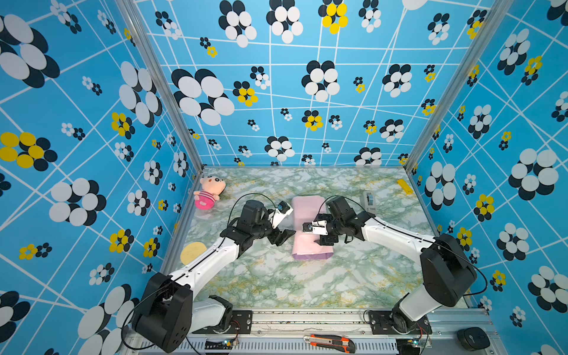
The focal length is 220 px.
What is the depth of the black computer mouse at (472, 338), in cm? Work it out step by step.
Edge pixels: (458, 342), (485, 334)
Real span: about 9.6 cm
Apparent span = sqrt((485 - 458)^2 + (342 - 334)^2) = 28 px
Depth = focal length * real span / apparent span = 220 * 9.6 / 28 = 75.4 cm
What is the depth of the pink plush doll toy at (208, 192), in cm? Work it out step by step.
Edge pixels: (200, 209), (216, 176)
Real span: about 17.6 cm
Apparent span = sqrt((216 - 200)^2 + (209 - 176)^2) = 37 px
Depth = focal length * real span / apparent span = 220 * 17.6 / 37 = 104.6 cm
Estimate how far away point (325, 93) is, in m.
0.947
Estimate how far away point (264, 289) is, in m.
0.829
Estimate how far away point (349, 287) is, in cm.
82.8
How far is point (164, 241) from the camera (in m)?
0.943
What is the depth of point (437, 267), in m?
0.442
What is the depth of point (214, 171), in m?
1.215
